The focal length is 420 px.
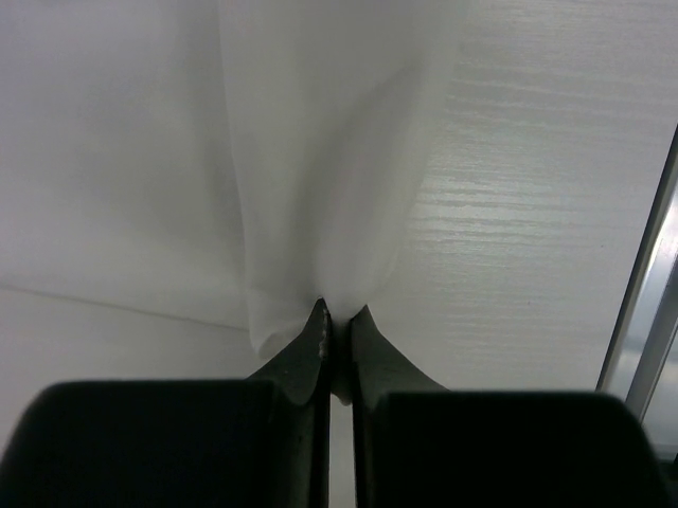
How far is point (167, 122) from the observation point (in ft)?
0.46

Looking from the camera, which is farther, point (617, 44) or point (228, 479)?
point (617, 44)

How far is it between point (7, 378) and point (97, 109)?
0.13m

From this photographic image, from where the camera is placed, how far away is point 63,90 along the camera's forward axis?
0.14 m

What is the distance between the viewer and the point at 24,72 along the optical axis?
0.14 meters

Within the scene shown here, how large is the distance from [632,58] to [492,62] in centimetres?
4.4

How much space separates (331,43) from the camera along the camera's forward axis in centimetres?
13.3

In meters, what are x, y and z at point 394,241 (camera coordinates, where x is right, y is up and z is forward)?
(0.018, 0.005, 0.153)

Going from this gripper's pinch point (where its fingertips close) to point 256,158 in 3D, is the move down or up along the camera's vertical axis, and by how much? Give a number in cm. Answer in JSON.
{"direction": "up", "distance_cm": 5.3}

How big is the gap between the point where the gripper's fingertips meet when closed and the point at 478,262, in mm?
54

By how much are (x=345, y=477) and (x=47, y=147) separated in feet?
0.61

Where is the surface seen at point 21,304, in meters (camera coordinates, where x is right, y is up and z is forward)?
(-0.134, -0.020, 0.170)

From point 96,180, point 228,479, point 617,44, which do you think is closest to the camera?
point 228,479

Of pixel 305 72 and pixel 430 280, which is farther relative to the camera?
pixel 430 280

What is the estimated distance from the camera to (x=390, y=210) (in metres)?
0.15

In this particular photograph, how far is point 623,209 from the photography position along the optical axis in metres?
0.15

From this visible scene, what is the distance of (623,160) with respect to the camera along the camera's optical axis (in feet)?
0.46

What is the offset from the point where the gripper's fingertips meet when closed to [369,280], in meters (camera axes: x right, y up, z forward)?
(0.011, 0.009, 0.007)

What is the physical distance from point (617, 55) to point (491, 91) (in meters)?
0.04

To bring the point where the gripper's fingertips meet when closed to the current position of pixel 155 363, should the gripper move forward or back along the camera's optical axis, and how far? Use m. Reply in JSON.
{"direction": "forward", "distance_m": 0.028}

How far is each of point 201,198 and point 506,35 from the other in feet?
0.38

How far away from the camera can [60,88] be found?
0.454 feet

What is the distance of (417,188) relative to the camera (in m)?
0.15

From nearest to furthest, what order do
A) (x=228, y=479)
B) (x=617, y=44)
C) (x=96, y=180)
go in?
1. (x=228, y=479)
2. (x=617, y=44)
3. (x=96, y=180)

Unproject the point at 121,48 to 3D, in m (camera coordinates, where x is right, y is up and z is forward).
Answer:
(-0.073, 0.067, 0.133)
